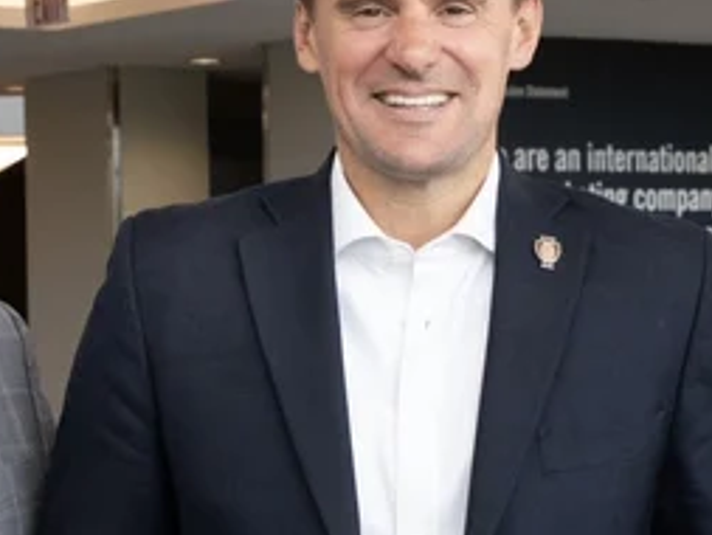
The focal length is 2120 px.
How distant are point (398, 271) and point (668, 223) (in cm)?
28

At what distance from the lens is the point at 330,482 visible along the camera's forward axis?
1.89 m

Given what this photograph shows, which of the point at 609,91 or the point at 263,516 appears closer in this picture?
the point at 263,516

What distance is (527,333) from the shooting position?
1950 millimetres

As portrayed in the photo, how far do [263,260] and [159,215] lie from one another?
16 centimetres

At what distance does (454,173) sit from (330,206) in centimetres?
15

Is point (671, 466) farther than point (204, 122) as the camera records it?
No

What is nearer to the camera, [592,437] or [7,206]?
[592,437]

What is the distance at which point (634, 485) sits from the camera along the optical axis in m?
1.96

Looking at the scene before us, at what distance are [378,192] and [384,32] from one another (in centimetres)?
17

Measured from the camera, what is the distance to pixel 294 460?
6.30ft

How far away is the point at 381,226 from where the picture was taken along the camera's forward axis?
6.61 feet

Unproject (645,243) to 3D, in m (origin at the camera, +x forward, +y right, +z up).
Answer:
(2.05, 0.28, 0.02)

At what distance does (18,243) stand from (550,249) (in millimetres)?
11451

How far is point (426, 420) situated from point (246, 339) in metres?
0.19

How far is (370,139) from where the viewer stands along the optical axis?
193cm

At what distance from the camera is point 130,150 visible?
1083 cm

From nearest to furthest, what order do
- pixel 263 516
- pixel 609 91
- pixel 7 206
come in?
pixel 263 516
pixel 609 91
pixel 7 206

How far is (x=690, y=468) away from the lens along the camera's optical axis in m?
1.98

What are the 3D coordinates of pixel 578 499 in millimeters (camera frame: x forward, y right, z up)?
(1924, 203, -212)

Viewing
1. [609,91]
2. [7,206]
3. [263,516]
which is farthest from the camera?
[7,206]

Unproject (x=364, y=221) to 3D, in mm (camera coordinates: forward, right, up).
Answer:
(2014, 8, 44)

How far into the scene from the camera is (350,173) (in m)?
2.02
